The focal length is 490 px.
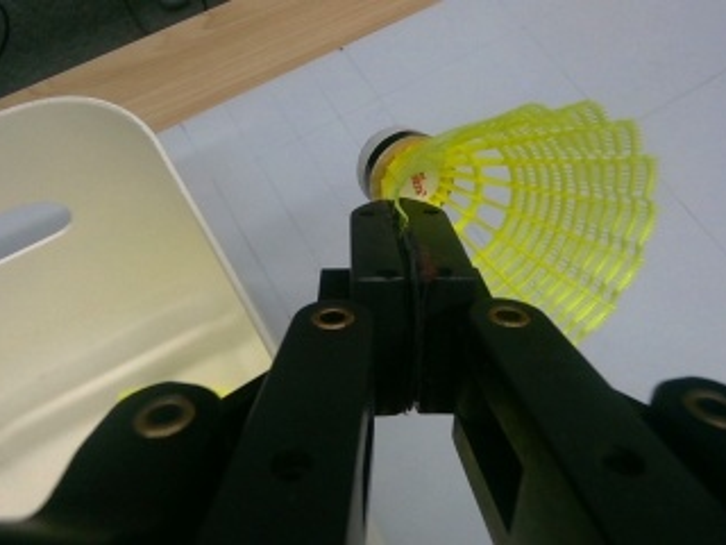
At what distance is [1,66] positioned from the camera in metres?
1.151

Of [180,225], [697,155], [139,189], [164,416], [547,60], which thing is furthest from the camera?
[547,60]

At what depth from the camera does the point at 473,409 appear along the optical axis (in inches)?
3.29

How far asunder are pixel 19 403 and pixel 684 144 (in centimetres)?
42.1

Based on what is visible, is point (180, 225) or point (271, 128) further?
point (271, 128)

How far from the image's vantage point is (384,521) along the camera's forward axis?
0.799 ft

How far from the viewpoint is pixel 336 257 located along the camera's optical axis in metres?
0.291

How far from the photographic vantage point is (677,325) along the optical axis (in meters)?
0.276

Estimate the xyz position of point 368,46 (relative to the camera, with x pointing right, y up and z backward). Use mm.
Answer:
(4, 157, -341)

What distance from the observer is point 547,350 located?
7.1cm

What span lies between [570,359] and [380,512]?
0.207m

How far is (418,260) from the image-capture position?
0.311 feet

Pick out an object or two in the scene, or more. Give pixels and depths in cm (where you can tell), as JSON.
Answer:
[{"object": "shuttlecock", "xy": [534, 214]}, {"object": "bin", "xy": [12, 296], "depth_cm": 21.2}]

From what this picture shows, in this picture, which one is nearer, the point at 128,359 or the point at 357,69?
the point at 128,359

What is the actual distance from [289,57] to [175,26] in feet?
0.302

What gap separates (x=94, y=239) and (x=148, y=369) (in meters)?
0.087

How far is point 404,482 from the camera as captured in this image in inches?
9.83

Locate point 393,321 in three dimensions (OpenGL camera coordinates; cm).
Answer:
(0.6, -0.9, -9.0)
